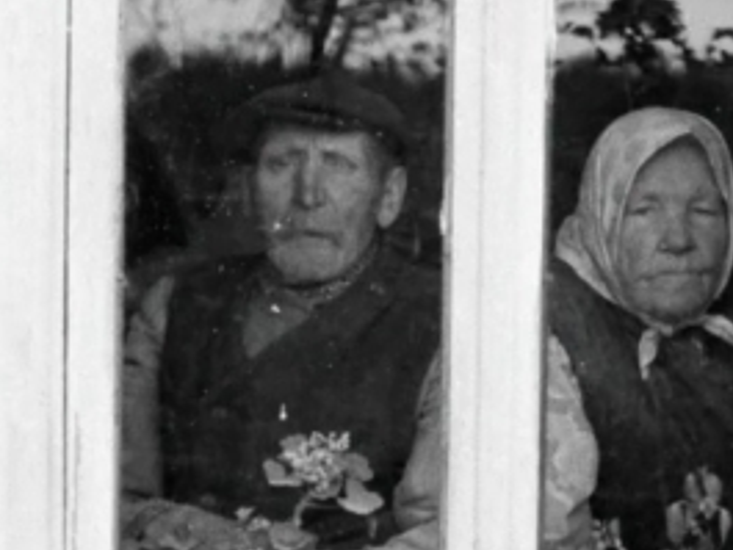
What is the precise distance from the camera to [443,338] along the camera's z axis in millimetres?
3503

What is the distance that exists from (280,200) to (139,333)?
0.79ft

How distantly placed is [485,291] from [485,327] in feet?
0.15

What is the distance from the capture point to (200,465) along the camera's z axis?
352 centimetres

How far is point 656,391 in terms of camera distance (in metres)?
3.52

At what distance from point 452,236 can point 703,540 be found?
0.49 meters

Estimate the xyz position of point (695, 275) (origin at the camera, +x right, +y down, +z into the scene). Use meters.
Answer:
(0.41, 0.00, 3.51)

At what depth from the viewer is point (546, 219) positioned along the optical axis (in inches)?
138

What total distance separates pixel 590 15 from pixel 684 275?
346 millimetres

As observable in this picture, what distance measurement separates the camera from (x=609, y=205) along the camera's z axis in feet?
11.5

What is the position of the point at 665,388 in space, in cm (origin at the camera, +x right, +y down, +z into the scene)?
(37, 14, 352)

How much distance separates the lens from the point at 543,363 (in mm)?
3502

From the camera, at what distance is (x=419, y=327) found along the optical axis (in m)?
3.51

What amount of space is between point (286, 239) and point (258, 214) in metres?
0.05

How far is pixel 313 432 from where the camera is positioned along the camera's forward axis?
3.52 m

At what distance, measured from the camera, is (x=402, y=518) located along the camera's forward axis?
3.50m

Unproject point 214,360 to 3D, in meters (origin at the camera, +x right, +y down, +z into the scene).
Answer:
(-0.19, 0.11, 3.52)

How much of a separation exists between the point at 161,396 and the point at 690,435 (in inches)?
26.1
